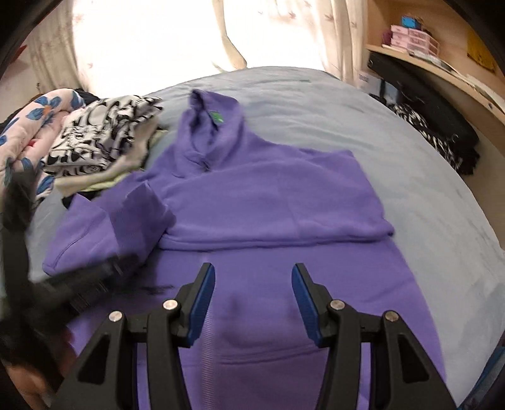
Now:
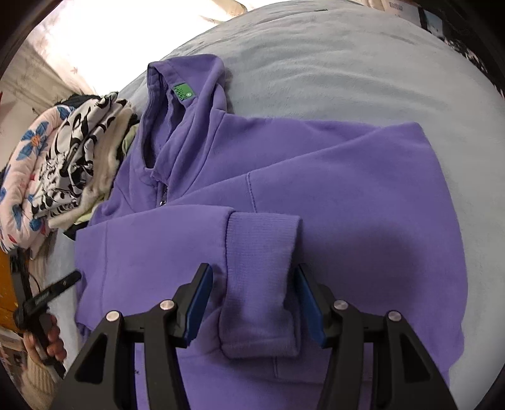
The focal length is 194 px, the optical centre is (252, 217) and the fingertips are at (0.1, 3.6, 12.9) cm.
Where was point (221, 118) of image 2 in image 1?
[251, 136]
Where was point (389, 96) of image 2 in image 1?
[344, 142]
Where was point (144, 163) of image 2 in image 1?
[193, 150]
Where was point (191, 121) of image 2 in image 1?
[231, 134]
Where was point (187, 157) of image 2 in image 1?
[230, 151]
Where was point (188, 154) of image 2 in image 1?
[231, 150]
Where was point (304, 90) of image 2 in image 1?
[295, 134]
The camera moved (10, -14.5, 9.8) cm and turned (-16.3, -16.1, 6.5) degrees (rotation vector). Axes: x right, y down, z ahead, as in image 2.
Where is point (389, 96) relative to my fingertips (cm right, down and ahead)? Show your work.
Match in image 1: (344, 142)
Lens distortion: too large to triangulate
Estimated depth: about 14.3 cm
Right of the camera: about 15.2 cm
Down from the camera: about -13.6 cm
Offset = (right, down, depth) - fingertips = (15.2, -13.6, 14.3) - (0.1, 3.6, 12.9) = (15.1, -17.2, 1.4) cm
Between the fingers? no
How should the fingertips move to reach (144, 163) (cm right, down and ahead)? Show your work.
Match in image 1: (193, 150)
Lens distortion: too large to triangulate
Estimated depth: about 21.9 cm
Right of the camera: about -14.2 cm
Down from the camera: about -7.1 cm
Offset = (right, down, depth) - fingertips = (-14.2, -7.1, 21.9) - (0.1, 3.6, 12.9) = (-14.3, -10.7, 9.0) cm
Between the fingers? no
